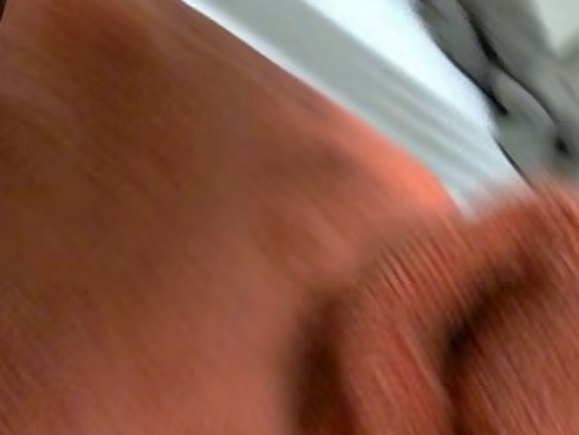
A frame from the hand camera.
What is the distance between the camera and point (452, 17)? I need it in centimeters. ~50 centimeters
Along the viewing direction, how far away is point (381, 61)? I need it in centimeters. ~41 centimeters
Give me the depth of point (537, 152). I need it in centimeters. ~46 centimeters
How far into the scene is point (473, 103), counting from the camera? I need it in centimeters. ~48 centimeters
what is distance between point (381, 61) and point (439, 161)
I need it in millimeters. ~82 millimeters
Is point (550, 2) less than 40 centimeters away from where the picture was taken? no
